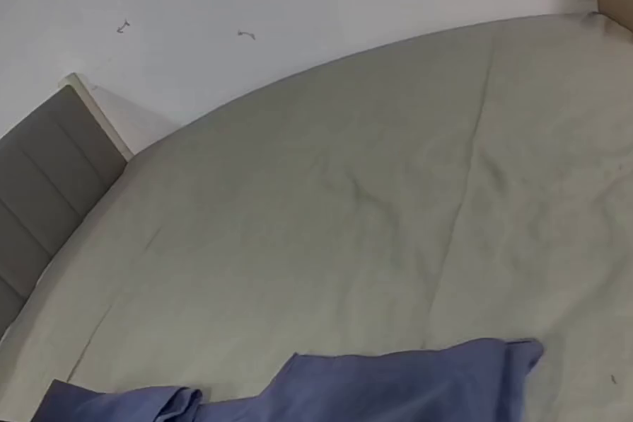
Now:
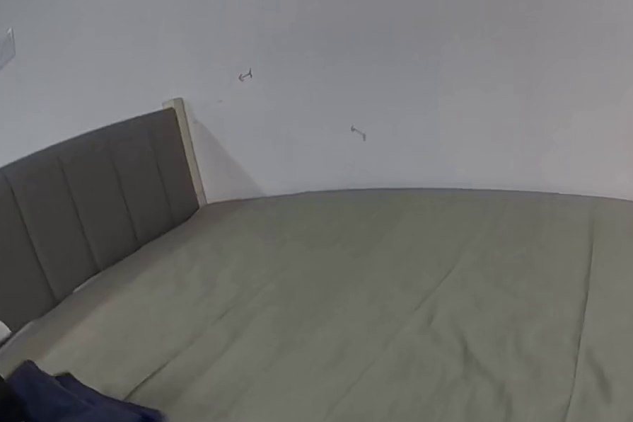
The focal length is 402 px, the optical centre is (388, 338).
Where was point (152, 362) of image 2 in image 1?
[101, 306]
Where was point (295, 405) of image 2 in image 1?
[211, 289]
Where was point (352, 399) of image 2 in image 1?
[256, 265]
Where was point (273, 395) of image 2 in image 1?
[193, 288]
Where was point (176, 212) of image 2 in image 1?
[105, 176]
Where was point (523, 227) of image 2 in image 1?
[422, 65]
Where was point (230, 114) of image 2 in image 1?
[123, 67]
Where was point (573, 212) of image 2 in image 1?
[476, 37]
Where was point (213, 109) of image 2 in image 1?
[106, 70]
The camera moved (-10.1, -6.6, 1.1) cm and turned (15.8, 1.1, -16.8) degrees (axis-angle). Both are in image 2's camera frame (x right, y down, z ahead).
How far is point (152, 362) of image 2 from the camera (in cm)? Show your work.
Same point in image 1: (101, 306)
Lens distortion: too large to triangulate
Estimated depth ≈ 49.6 cm
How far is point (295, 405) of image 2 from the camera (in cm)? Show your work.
Same point in image 1: (211, 289)
Lens distortion: too large to triangulate
Estimated depth ≈ 41.1 cm
